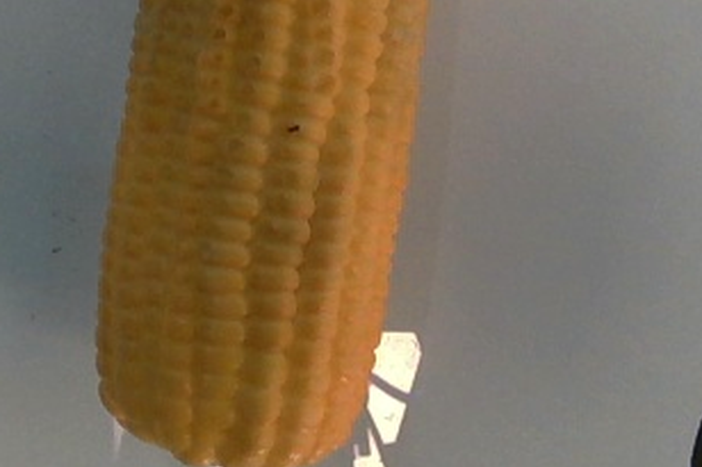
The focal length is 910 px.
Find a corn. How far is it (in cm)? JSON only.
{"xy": [279, 58], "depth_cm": 14.0}
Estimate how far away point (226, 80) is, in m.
0.142
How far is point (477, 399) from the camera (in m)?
0.195
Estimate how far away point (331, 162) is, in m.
0.142
